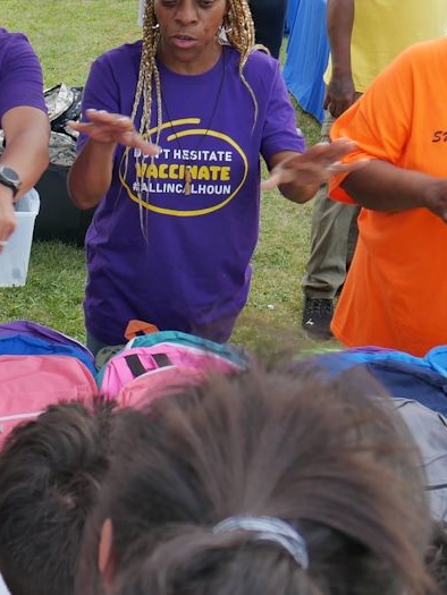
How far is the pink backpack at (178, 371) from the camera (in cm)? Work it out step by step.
Opposite edges: (100, 391), (238, 367)
Physical size ≈ 31.8 cm
Apparent size = √((238 − 100)² + (391 − 367)²) = 140 px
Focal length ≈ 870 px
Depth = focal length × physical size ÷ apparent size = 870 × 31.8 ÷ 140 = 197.6 cm
